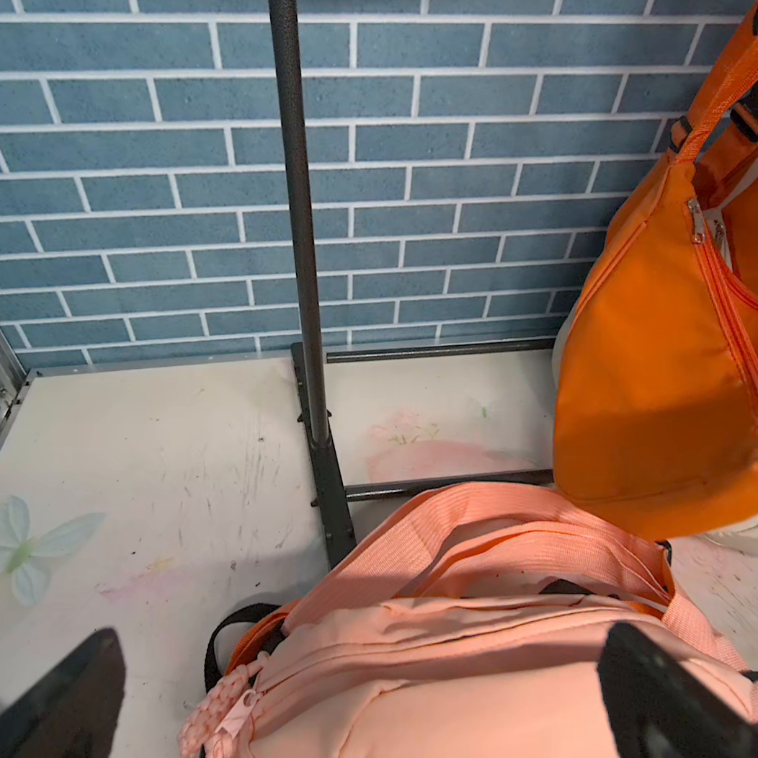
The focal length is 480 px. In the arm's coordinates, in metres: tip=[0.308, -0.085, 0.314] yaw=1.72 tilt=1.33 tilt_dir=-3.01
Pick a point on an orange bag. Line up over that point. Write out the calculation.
Orange bag: at (658, 359)
Going straight down, the gripper lands: below the picture
Offset right in the picture: about 0.256 m
Offset up in the picture: about 0.262 m
Picture right, in the arm's axes = (cos(yaw), sin(yaw)) = (cos(1.72), sin(1.72)) = (-0.149, 0.989)
Picture up, in the arm's axes = (-sin(yaw), cos(yaw)) = (-0.989, -0.149)
Move = offset right * picture right + offset up * picture up = 0.256 * (-0.149, 0.989) + 0.262 * (-0.989, -0.149) = (-0.297, 0.214) m
Goal = tip + move = (0.308, -0.085) + (-0.297, 0.214) = (0.011, 0.129) m
Length of the move = sqrt((-0.297)^2 + 0.214^2) = 0.366 m
Already lined up (within 0.02 m)? 0.366 >= 0.02, so no
